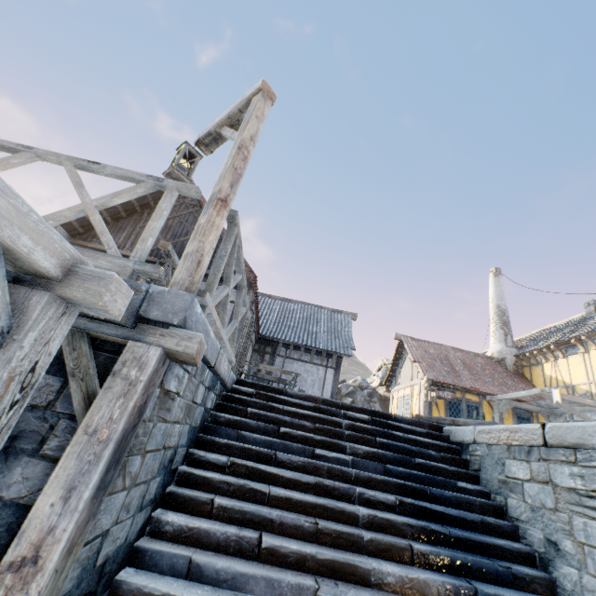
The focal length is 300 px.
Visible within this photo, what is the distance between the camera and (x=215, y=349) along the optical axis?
369 cm

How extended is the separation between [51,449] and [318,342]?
11942 mm

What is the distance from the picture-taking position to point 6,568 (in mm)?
1519

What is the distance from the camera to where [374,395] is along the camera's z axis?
75.5 ft

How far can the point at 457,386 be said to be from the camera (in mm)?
13672

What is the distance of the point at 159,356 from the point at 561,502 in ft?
15.6

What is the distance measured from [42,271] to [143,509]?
2.48 metres

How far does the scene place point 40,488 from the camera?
181cm

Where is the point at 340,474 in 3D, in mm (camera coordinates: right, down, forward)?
(602, 2508, 4234)

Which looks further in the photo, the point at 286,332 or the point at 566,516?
the point at 286,332

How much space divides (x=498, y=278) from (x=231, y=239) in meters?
21.4

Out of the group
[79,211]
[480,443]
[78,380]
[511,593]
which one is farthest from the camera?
[480,443]

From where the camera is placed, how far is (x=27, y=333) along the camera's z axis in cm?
145

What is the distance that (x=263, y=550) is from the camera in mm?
3010

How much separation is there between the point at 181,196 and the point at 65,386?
360 inches

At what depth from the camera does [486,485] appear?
15.3 ft

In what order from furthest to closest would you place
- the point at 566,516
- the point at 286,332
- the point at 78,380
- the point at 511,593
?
1. the point at 286,332
2. the point at 566,516
3. the point at 511,593
4. the point at 78,380

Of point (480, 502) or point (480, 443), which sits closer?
point (480, 502)

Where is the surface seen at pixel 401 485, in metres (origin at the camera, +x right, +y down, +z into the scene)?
(1.48, 2.68, 4.25)

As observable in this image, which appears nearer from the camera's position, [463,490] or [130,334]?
[130,334]

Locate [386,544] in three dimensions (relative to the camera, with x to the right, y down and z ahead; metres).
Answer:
(0.99, 2.76, 3.34)

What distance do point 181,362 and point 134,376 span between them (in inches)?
15.5

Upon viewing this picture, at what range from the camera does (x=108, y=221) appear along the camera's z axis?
9.27 metres
